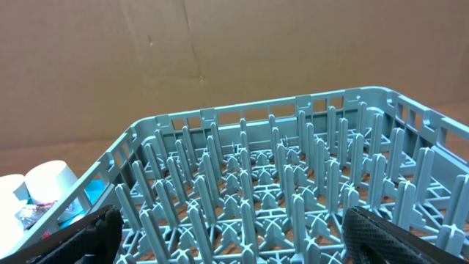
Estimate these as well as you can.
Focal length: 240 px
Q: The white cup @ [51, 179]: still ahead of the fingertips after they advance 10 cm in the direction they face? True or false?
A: True.
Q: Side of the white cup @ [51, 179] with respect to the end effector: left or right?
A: Looks like left.
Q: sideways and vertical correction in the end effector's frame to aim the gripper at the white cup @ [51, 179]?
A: You'd move 28.7 cm left and 15.2 cm down.
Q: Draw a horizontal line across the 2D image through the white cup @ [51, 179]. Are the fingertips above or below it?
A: The fingertips appear below the white cup @ [51, 179] in the 2D image.
